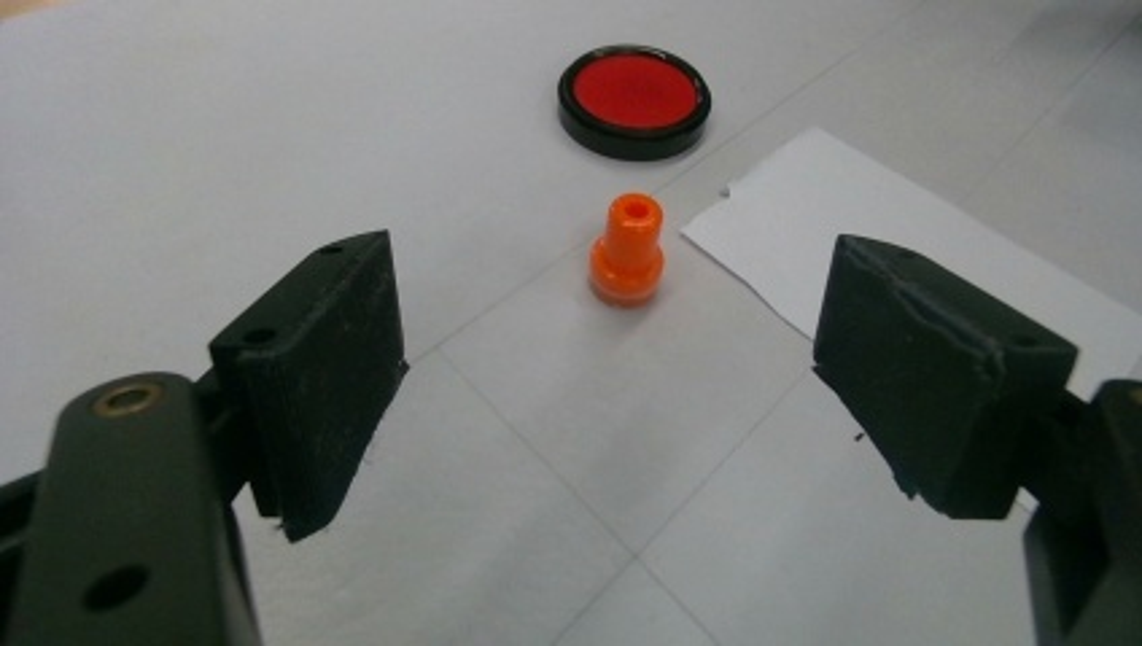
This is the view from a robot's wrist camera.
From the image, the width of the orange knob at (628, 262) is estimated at 2.3 cm.
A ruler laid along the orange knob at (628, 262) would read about 3.8 cm.
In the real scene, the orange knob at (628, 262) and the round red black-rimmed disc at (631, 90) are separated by 10.7 cm, point to point.
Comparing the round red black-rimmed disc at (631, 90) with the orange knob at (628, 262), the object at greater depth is the round red black-rimmed disc.
